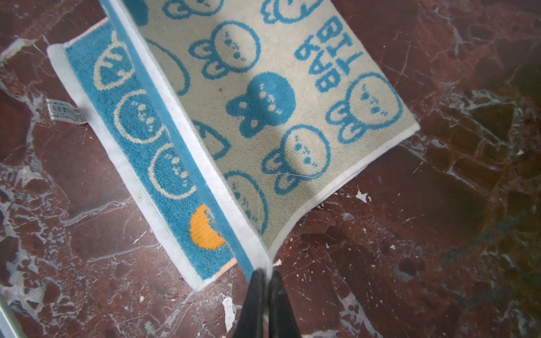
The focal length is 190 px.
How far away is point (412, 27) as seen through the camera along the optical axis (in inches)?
7.79

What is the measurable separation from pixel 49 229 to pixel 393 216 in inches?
12.53

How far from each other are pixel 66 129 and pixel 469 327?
1.355ft

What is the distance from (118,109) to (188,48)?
0.279ft

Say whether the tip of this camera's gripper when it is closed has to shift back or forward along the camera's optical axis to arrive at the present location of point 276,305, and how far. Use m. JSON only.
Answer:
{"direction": "back", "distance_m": 0.024}

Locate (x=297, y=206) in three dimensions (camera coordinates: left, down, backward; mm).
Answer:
(-30, 30, -172)

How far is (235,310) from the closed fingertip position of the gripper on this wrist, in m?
0.105

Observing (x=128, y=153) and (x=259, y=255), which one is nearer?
(x=259, y=255)

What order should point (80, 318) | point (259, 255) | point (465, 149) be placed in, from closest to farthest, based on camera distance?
1. point (259, 255)
2. point (80, 318)
3. point (465, 149)

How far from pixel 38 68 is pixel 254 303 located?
281 mm

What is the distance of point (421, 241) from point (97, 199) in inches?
12.01

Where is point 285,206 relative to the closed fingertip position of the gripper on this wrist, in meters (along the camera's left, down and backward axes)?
(-0.021, -0.020, -0.076)

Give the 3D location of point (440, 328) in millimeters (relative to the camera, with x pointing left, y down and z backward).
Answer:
(-161, 135, -173)

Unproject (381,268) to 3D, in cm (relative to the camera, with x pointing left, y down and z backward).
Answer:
(-10.9, 8.5, -17.7)

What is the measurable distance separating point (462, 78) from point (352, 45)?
121 mm

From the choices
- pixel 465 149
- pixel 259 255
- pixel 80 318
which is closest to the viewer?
pixel 259 255

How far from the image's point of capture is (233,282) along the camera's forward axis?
0.173m

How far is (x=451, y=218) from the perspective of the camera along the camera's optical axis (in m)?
0.182

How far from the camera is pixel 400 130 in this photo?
172 mm

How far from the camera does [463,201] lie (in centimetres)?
18.4

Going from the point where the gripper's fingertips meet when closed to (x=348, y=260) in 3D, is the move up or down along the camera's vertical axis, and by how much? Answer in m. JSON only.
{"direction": "down", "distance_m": 0.028}

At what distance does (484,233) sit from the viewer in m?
0.181

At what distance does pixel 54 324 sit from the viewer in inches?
6.54

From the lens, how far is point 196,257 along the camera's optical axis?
0.169m

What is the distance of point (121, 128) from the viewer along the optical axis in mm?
179

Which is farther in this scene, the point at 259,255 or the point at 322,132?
the point at 322,132

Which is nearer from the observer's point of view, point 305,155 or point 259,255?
point 259,255
